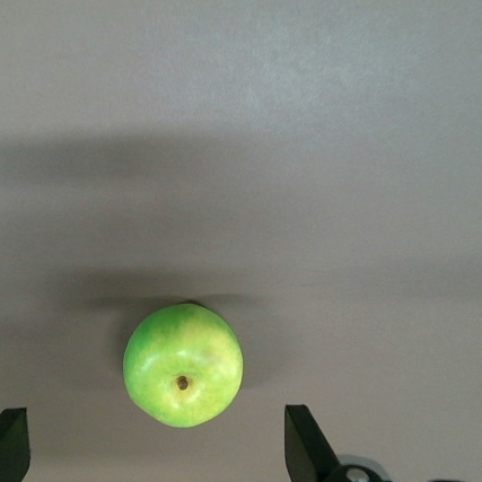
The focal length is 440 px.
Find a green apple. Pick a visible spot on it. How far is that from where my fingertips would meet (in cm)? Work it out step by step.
Where the fingertips would meet: pixel (156, 414), depth ~ 16.4 cm
Green apple: pixel (183, 366), depth ~ 27.3 cm
Forward = object depth - fingertip depth = 27.3 - 16.4 = 10.9 cm
Right of the fingertips ~ 1.0 cm
Down from the fingertips ~ 0.9 cm
Straight-line distance = sqrt(forward**2 + right**2 + down**2) = sqrt(10.9**2 + 1.0**2 + 0.9**2) = 11.0 cm
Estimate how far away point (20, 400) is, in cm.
36.3
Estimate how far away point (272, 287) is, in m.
0.324
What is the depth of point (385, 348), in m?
0.334
